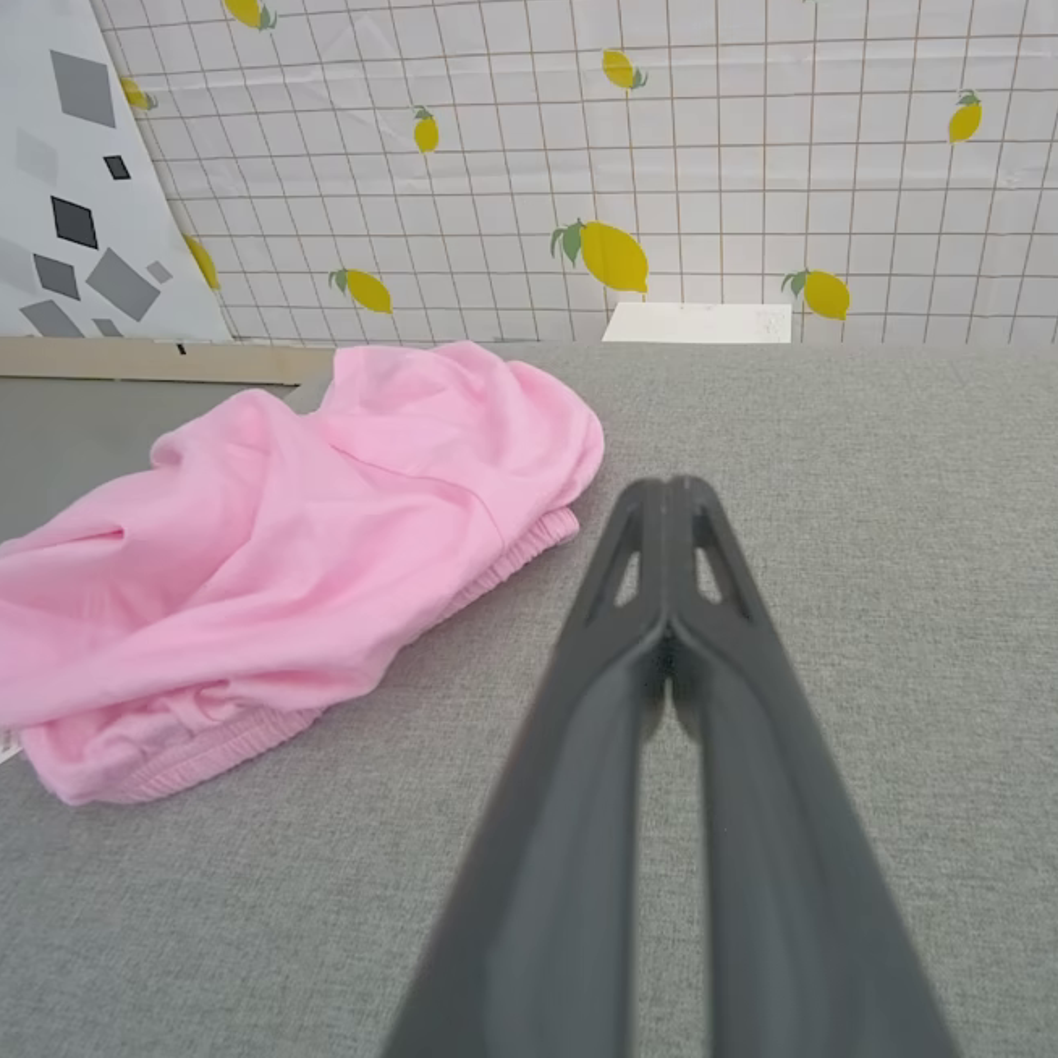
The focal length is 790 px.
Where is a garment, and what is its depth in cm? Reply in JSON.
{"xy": [211, 602], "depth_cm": 24.6}
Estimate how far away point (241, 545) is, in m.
0.251
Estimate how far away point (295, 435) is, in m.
0.290
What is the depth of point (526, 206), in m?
0.921
